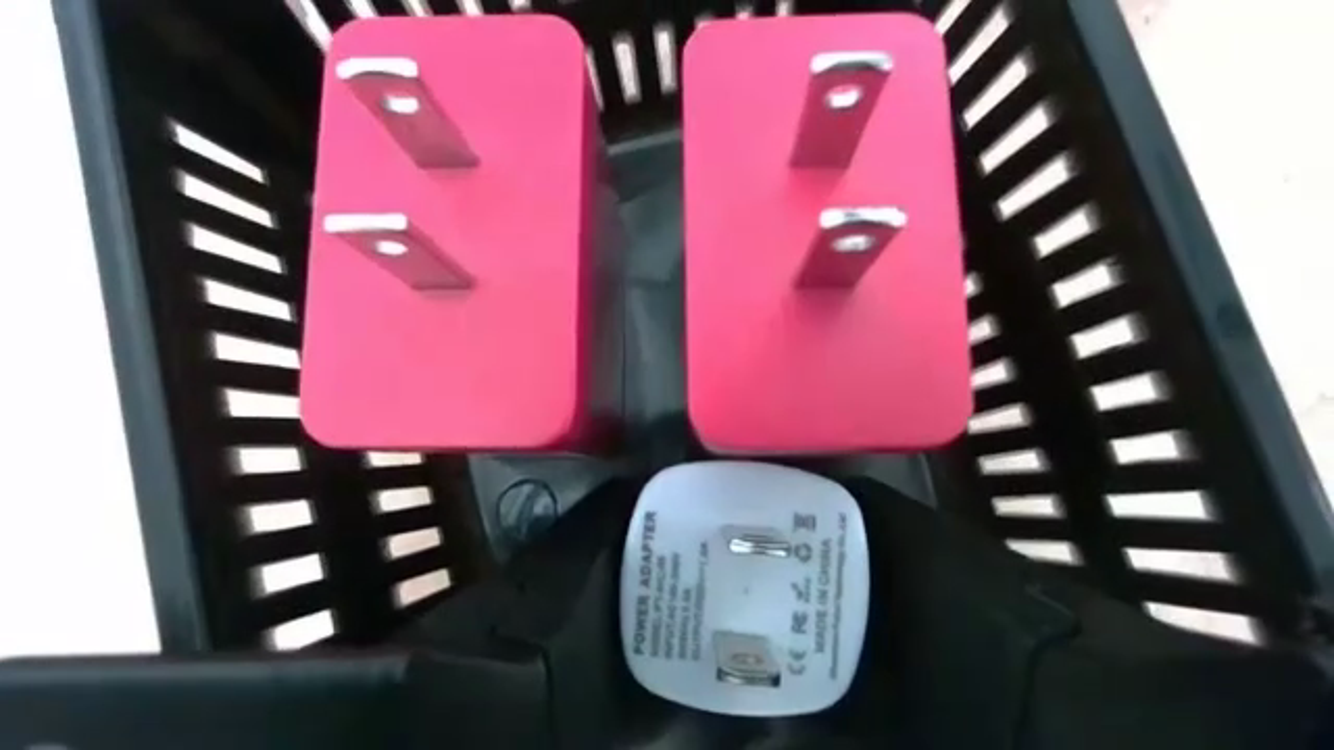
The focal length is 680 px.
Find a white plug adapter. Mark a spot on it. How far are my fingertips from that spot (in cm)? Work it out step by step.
Where the fingertips would meet: pixel (735, 499), depth ≈ 11.0 cm
White plug adapter: pixel (745, 590), depth ≈ 7.8 cm
Forward = object depth - fingertip depth = 7.8 - 11.0 = -3.2 cm
Right of the fingertips ≈ -0.2 cm
Down from the fingertips ≈ 0.5 cm
Straight-line distance = √(forward² + right² + down²) = √((-3.2)² + (-0.2)² + 0.5²) = 3.2 cm
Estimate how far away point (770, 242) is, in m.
0.062
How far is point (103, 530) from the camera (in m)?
0.118
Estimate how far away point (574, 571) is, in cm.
7.3
